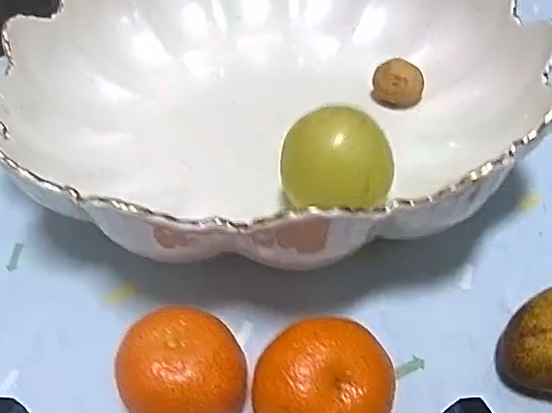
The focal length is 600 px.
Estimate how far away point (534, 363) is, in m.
0.186
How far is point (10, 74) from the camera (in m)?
0.281
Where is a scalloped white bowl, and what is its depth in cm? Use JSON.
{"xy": [145, 70], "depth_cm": 34.9}
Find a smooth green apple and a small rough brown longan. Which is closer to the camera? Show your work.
Smooth green apple: at (334, 157), depth ≈ 23.0 cm
Small rough brown longan: at (397, 83), depth ≈ 29.9 cm
Comparison: 23.0 < 29.9
Answer: smooth green apple
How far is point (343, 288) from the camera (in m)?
0.240
